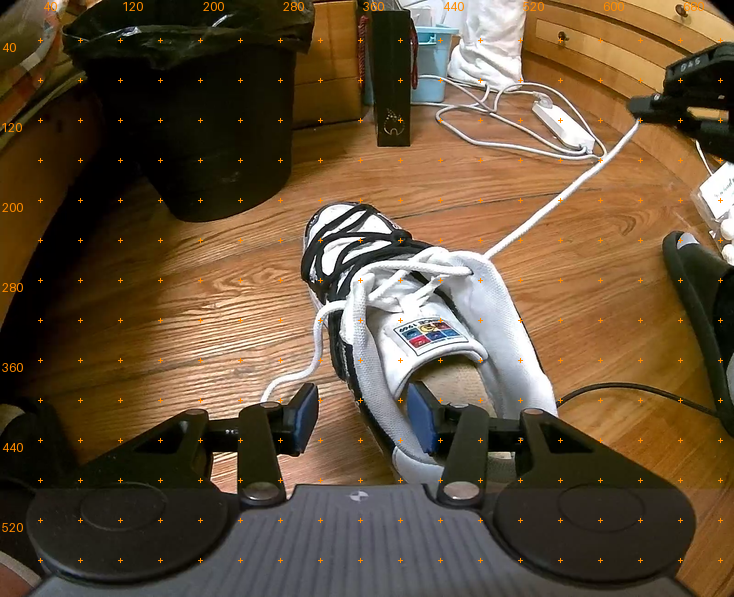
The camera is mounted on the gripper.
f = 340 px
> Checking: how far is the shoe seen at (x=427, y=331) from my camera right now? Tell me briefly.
16.6 cm or so.
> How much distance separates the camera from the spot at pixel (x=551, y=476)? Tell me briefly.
Approximately 5.8 cm.
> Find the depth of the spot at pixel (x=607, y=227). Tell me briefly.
36.1 cm or so.
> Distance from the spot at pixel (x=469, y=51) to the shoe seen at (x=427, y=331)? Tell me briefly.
It's about 87.5 cm.
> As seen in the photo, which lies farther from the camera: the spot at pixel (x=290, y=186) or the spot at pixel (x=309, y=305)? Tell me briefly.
The spot at pixel (x=290, y=186) is further away.
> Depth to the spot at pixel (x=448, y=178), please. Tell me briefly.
Maybe 42.3 cm.
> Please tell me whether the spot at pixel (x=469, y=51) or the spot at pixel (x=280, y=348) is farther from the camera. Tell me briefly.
The spot at pixel (x=469, y=51) is more distant.
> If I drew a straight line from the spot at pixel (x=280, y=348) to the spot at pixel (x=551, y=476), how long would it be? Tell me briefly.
23.5 cm or so.
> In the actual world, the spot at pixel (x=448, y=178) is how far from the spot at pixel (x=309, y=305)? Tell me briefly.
Around 26.7 cm, point to point.
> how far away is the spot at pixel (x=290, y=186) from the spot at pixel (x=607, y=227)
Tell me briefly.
About 42.9 cm, straight-line.
